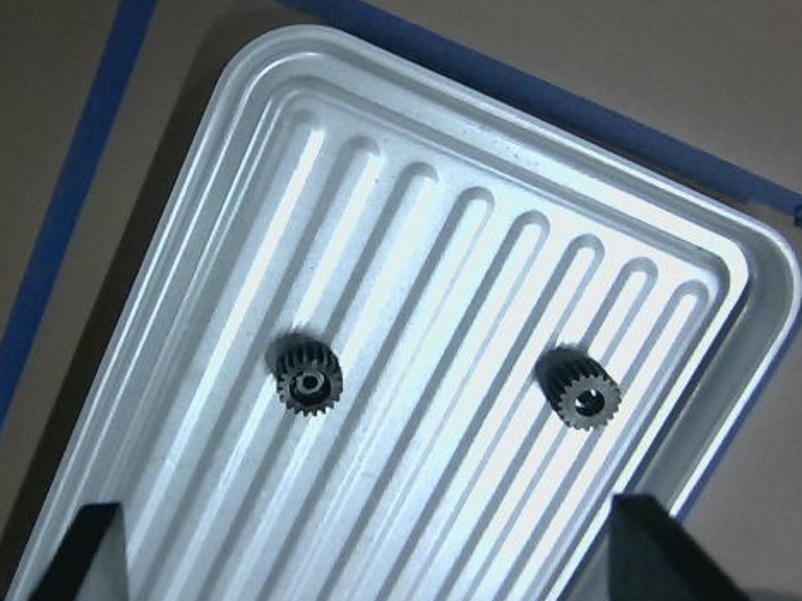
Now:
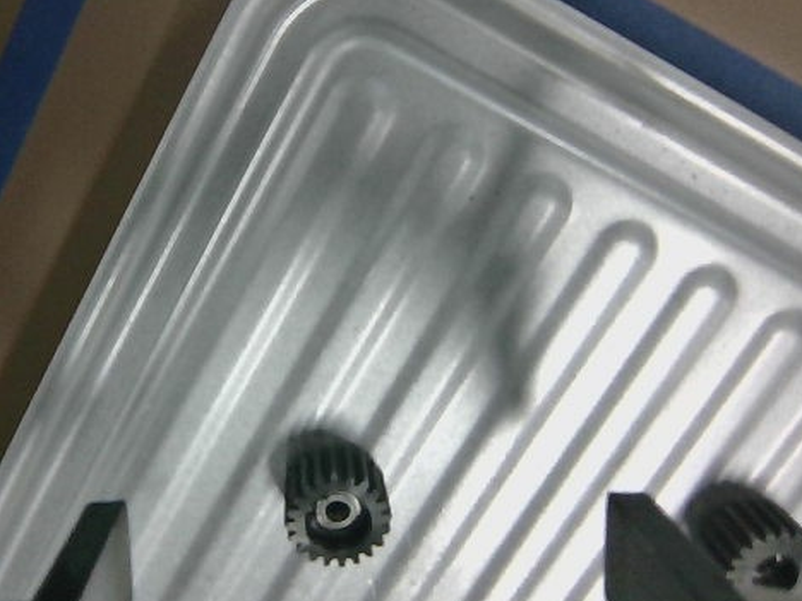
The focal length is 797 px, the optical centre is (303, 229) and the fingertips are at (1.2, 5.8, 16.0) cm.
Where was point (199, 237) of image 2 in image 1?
[210, 217]
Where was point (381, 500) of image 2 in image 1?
[335, 372]
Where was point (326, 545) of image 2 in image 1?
[303, 403]
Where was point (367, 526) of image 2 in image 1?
[329, 389]
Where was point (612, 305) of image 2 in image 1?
[472, 240]
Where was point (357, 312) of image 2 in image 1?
[312, 257]
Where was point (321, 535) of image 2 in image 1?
[300, 397]
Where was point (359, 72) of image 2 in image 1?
[300, 109]
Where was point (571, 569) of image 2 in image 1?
[466, 413]
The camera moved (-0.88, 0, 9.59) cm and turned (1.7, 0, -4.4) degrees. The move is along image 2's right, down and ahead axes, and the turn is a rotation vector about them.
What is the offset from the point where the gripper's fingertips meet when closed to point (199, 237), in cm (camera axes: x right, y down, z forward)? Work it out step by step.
In image 1: (210, 217)
Lens distortion: small, but the point shifts too little to triangulate reliably
Depth by eye: about 15.7 cm
Right of the camera = (x - centre x) * depth / focal length = (199 - 303) * 15.7 / 797 = -2.0 cm
Down from the camera = (y - centre y) * depth / focal length = (237 - 229) * 15.7 / 797 = 0.2 cm
From the fingertips = (right, down, depth) - fingertips = (-2.0, 0.2, 15.7) - (1.2, 5.8, 16.0) = (-3.2, -5.6, -0.3) cm
Between the fingers? no
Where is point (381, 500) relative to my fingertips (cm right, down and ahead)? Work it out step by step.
In image 1: (335, 372)
Lens distortion: small
Without the rotation = (335, 372) rotated by (-1.7, 0, 4.4) degrees = (323, 399)
Shift in y = 399 - 500 = -101 px
Pixels from centre = 399 - 229 = 170 px
Depth = (focal length * move down - pixels from centre * move ahead) / shift = (797 * 0 - 170 * 9.59) / (-101) = (0 - 1630.3) / (-101) = -1630.3 / (-101) = 16.1 cm
Right of the camera = (x - centre x) * depth / focal length = (381 - 303) * 16.1 / 797 = 1.6 cm
Down from the camera = (y - centre y) * depth / focal length = (500 - 229) * 16.1 / 797 = 5.5 cm
From the fingertips = (right, down, depth) - fingertips = (1.6, 5.5, 16.1) - (1.2, 5.8, 16.0) = (0.4, -0.3, 0.1) cm
Between the fingers? yes
